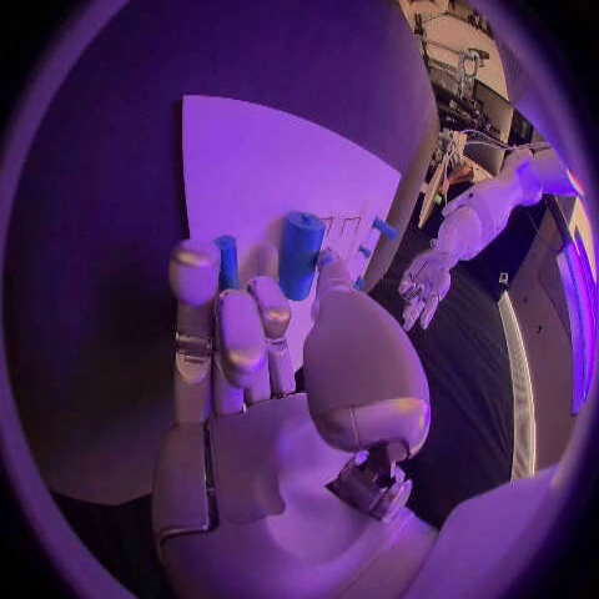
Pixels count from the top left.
please estimate depth for pixel (427, 189)
About 115.7 centimetres
please estimate depth for pixel (433, 416)
About 68.0 centimetres
please estimate depth for pixel (242, 165)
About 8.9 centimetres
please estimate depth for pixel (434, 373)
About 82.6 centimetres
please estimate depth for pixel (307, 232)
About 11.9 centimetres
please estimate depth for pixel (237, 137)
About 7.7 centimetres
